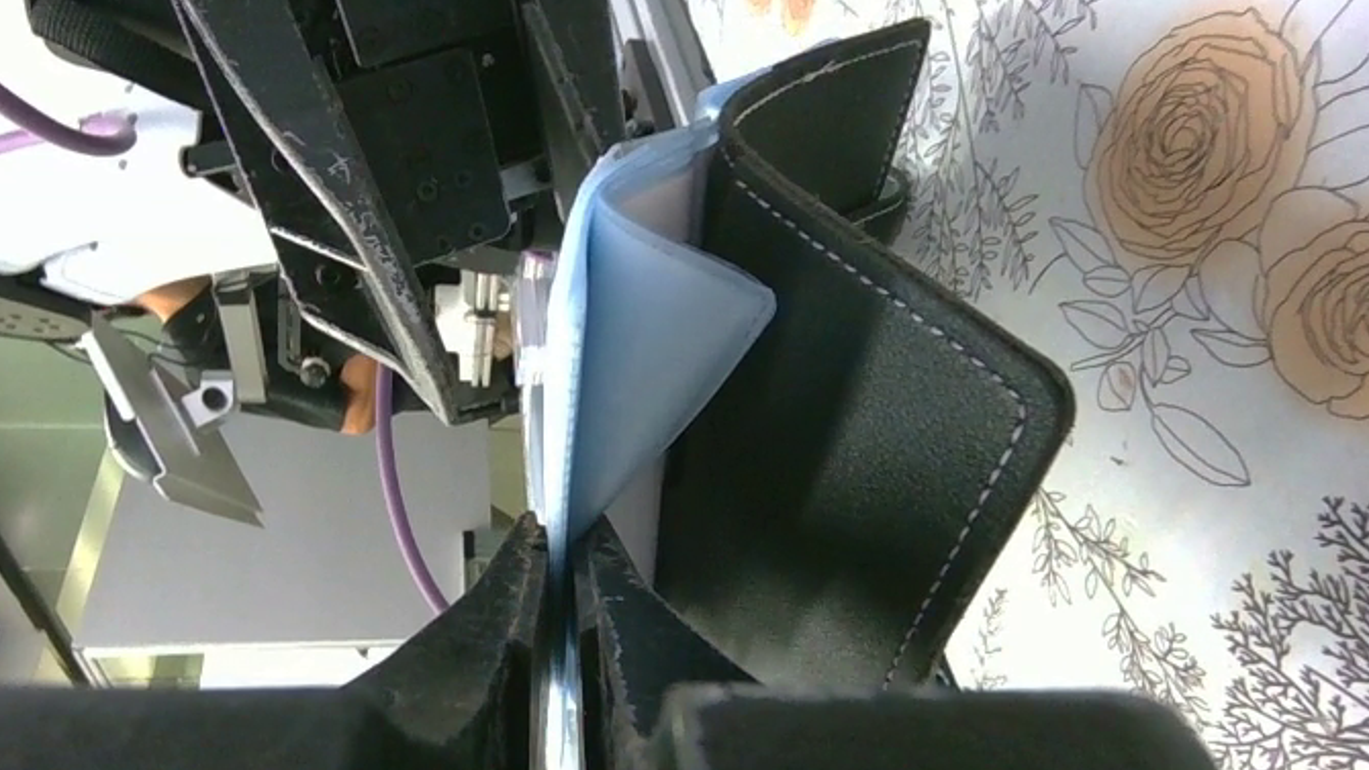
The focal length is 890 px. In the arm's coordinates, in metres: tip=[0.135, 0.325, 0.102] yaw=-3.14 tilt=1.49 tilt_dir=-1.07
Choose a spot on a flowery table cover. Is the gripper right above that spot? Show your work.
Flowery table cover: pixel (1163, 139)
Where the gripper would land: (688, 523)
Gap right in the picture ≈ 0.031 m
Gap up in the picture ≈ 0.062 m
Picture right, in the arm's axes = (cos(yaw), sin(yaw)) = (cos(-3.14), sin(-3.14)) = (-1.000, -0.002)
Picture up, in the arm's axes = (-sin(yaw), cos(yaw)) = (0.002, -1.000)
Move = gap right * picture right + gap up * picture up = 0.031 * (-1.000, -0.002) + 0.062 * (0.002, -1.000) = (-0.031, -0.062) m
Goal = tip + move = (0.135, 0.325) + (-0.031, -0.062) = (0.104, 0.263) m
Distance to move = sqrt((-0.031)^2 + (-0.062)^2) = 0.069 m
Lined up (within 0.02 m)? 0.069 >= 0.02, so no
